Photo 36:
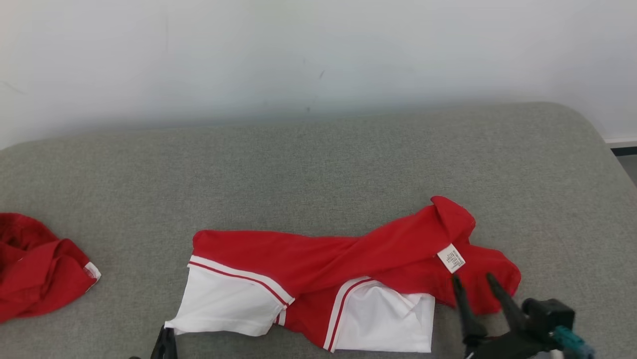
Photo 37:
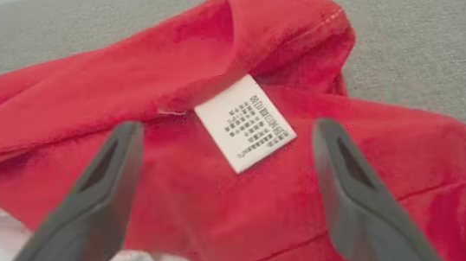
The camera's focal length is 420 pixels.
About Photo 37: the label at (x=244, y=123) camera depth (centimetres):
16.6
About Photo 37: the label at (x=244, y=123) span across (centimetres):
2.7
